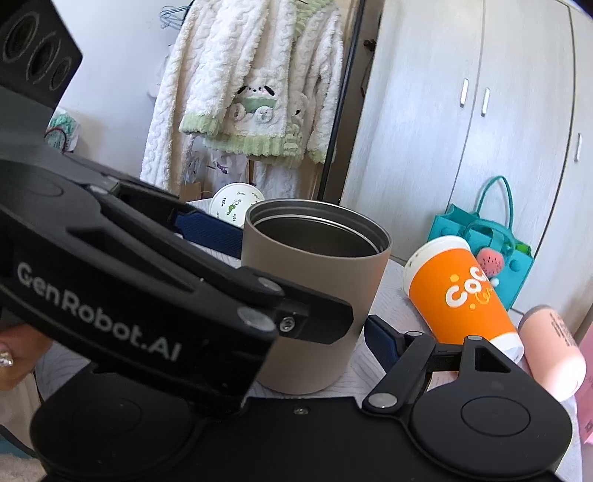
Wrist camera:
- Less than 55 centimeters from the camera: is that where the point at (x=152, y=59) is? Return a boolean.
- false
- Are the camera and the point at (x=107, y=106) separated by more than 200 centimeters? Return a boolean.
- false
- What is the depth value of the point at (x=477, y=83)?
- 59.6 centimeters
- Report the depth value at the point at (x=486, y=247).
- 55.8 centimeters
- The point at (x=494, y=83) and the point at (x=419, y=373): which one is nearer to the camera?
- the point at (x=419, y=373)
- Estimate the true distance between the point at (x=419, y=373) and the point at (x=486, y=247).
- 64.9 centimeters
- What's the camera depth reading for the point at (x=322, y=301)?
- 8.7 centimeters
